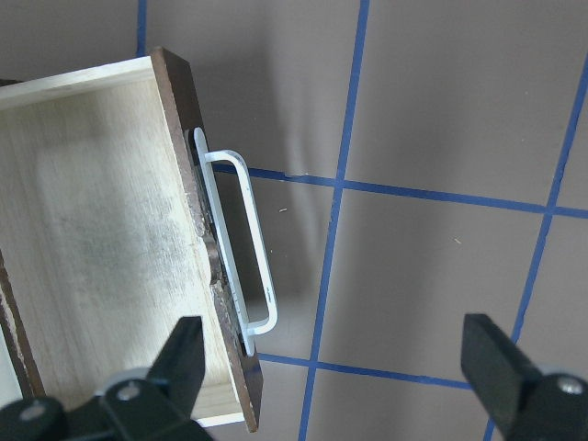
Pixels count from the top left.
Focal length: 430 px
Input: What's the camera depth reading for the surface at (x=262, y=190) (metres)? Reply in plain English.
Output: Measured from the camera, the surface at (x=262, y=190) is 0.498m away.
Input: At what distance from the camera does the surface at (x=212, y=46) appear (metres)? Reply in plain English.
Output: From where the picture was taken, the surface at (x=212, y=46) is about 0.464m away.
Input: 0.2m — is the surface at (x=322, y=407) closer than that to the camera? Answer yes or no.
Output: No.
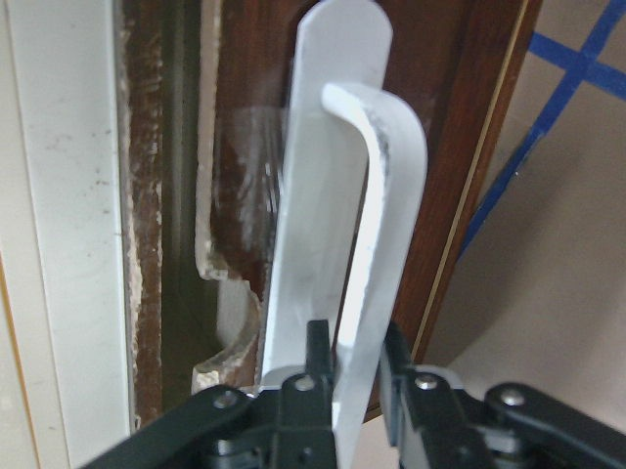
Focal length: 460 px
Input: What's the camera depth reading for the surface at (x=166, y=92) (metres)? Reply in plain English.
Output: Measured from the camera, the surface at (x=166, y=92) is 0.150m away.
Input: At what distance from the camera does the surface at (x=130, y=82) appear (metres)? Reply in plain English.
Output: From where the picture was taken, the surface at (x=130, y=82) is about 0.143m away.
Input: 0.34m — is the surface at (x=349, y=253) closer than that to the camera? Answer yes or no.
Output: Yes.
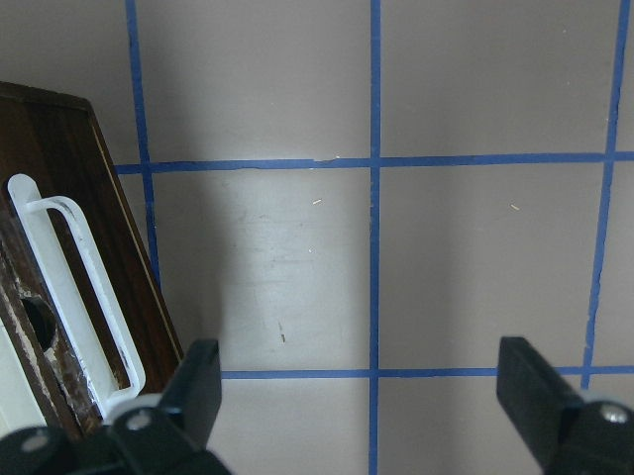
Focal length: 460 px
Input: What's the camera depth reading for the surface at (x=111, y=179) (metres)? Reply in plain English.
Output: Measured from the camera, the surface at (x=111, y=179) is 0.464m away.
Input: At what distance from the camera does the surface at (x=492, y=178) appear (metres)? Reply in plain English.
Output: From where the picture was taken, the surface at (x=492, y=178) is about 0.473m away.
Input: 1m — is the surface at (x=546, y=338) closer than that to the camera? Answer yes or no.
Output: Yes.
